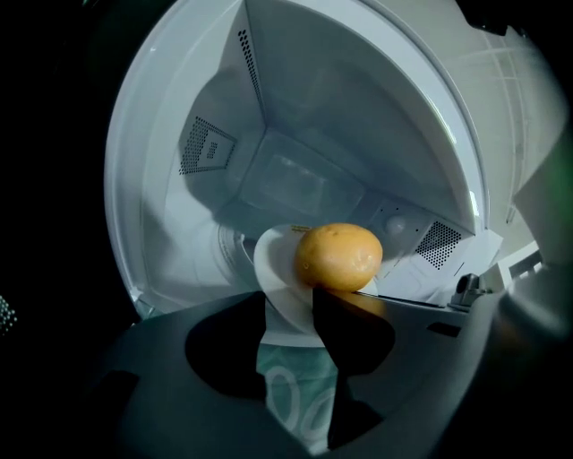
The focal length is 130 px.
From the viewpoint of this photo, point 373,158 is 6.9 in away.
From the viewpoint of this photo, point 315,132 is 7.7 in away.
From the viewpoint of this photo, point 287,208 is 12.7 in away.
